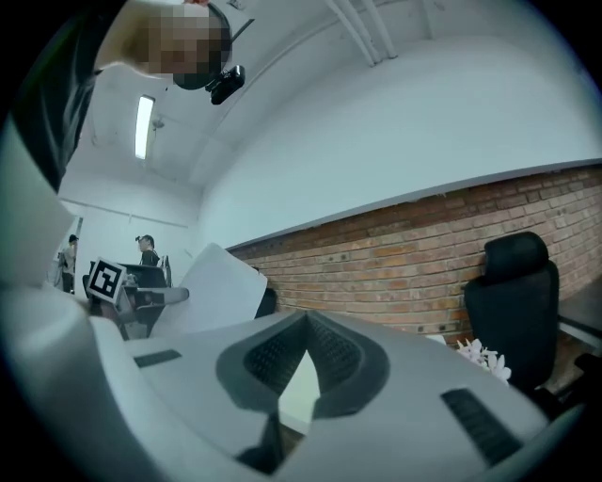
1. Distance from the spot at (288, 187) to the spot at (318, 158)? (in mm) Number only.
307
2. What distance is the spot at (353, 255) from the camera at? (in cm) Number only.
80.4
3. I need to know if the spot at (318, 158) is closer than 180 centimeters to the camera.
yes
